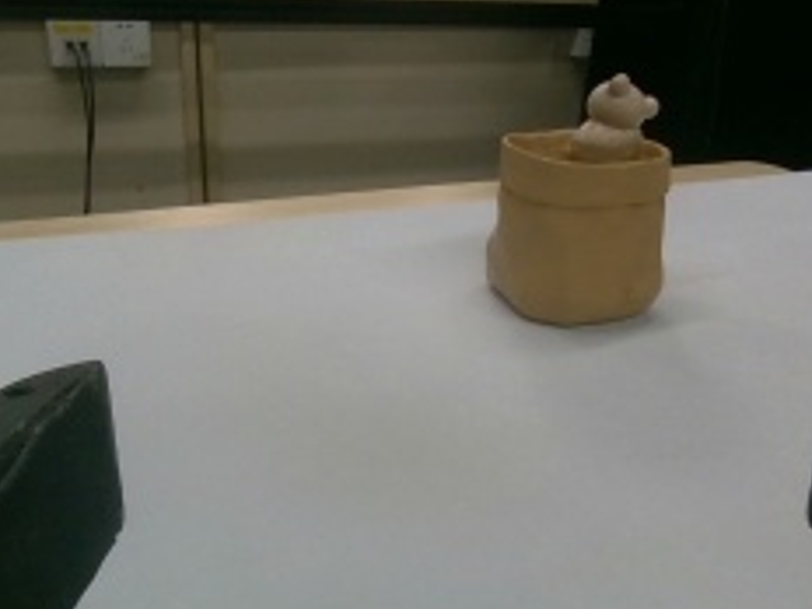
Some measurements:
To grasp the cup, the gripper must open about 7.7 cm.
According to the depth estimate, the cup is 32.9 cm from the camera.
